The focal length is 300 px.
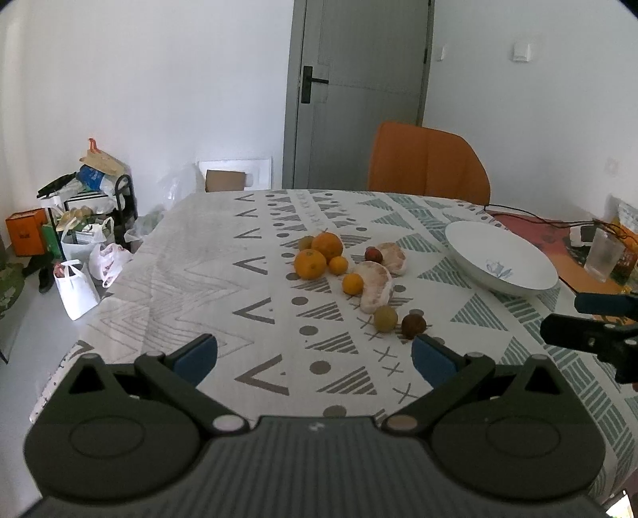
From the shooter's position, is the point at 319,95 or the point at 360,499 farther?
the point at 319,95

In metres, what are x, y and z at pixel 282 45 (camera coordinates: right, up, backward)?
(-0.192, 1.266, -1.347)

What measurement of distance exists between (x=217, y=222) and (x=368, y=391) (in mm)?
368

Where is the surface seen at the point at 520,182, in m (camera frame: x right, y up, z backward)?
(0.851, 0.351, -0.987)

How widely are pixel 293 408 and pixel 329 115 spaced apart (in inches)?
68.36

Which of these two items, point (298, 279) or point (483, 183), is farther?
point (483, 183)

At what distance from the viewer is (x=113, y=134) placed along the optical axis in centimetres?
140.4

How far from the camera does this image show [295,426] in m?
0.058

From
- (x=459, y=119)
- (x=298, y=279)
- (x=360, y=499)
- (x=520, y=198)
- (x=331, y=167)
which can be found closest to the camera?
(x=360, y=499)

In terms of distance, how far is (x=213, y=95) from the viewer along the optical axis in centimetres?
144.2

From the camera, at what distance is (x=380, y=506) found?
36mm

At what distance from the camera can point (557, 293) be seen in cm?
36.7

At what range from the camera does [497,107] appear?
3.384 feet

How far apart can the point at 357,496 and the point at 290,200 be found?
56.9 cm

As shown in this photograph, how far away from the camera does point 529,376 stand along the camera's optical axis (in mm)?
68

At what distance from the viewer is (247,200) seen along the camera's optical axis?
56.5 cm

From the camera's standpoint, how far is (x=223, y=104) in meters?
1.486

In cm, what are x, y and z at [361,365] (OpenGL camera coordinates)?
(4.0, -8.8, -25.4)

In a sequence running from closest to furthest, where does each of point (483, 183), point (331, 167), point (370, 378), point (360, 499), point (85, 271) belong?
point (360, 499) < point (370, 378) < point (483, 183) < point (85, 271) < point (331, 167)

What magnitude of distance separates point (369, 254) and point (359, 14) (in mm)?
1739

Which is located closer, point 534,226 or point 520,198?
point 534,226

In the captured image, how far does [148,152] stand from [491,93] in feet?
6.331

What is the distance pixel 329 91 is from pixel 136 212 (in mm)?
1451
